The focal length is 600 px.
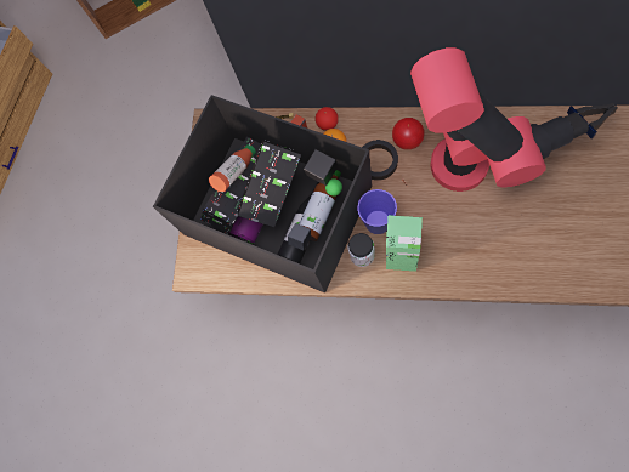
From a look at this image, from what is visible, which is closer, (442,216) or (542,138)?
(542,138)

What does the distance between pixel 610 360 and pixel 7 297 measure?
7.317 feet

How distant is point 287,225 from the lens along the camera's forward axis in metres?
1.530

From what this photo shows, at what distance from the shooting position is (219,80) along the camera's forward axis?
252.9cm

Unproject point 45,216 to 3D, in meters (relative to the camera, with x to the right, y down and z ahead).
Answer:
(-1.089, -0.079, 2.442)

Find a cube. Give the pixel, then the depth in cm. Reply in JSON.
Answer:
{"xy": [321, 166], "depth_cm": 135.4}

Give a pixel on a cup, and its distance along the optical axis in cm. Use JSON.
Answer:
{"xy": [377, 210], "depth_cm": 151.0}

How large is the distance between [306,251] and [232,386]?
0.868 metres

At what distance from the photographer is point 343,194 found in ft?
5.040

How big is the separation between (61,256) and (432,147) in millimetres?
1580

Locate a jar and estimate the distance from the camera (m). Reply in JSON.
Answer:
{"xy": [361, 249], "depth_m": 1.391}

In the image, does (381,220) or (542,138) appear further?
(381,220)

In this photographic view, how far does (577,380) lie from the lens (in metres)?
2.028

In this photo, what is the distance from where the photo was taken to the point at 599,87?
208.6cm

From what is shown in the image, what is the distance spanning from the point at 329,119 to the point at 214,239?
1.420 feet

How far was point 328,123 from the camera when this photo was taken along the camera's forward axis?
1550mm

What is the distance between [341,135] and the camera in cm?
152.7

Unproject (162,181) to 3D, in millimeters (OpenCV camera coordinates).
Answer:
(-613, -220, 2426)

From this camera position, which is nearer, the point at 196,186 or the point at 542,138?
the point at 542,138

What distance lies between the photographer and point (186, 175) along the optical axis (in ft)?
4.709
